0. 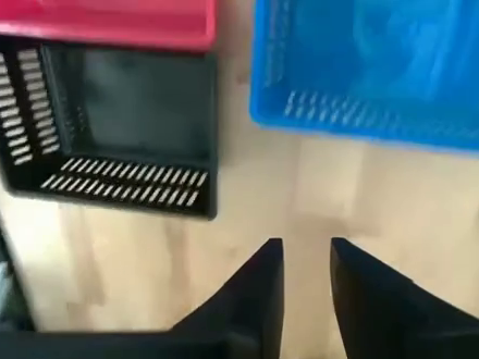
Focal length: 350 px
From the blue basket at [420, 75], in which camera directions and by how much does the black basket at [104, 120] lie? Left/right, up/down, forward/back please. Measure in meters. left 0.227 meters, down 0.018 meters, forward 0.049 meters
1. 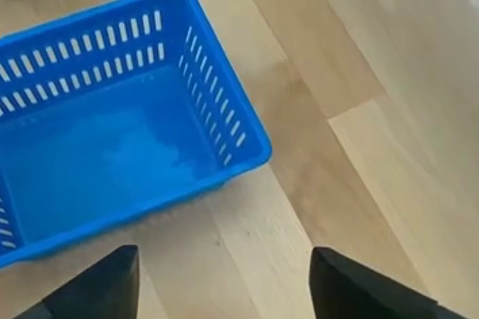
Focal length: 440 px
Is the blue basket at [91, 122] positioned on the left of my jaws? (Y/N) Y
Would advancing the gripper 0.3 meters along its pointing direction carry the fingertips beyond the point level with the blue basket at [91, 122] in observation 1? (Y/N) Y
